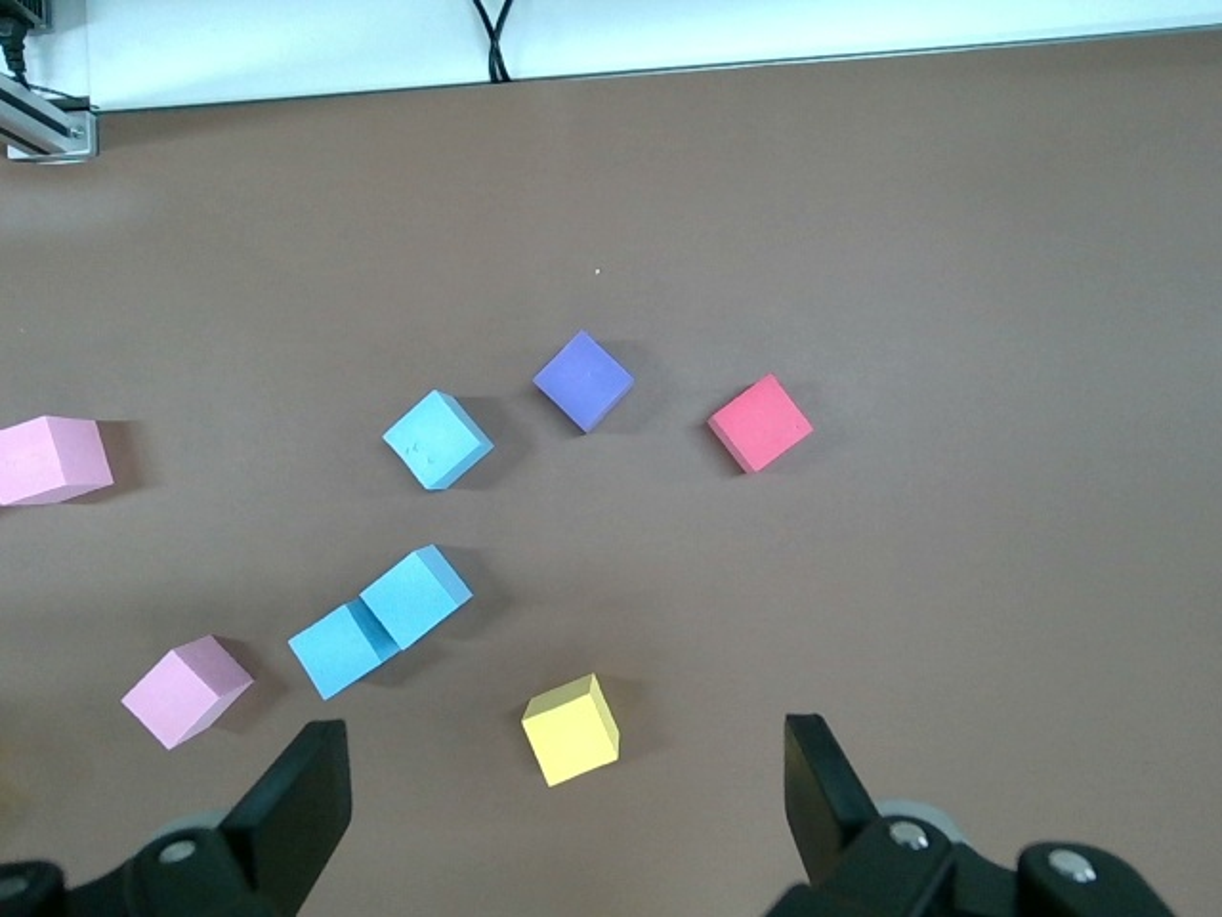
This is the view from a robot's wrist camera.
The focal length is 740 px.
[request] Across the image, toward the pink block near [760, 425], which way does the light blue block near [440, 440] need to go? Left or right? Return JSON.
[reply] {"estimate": "right"}
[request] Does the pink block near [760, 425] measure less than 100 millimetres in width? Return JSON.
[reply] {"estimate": true}
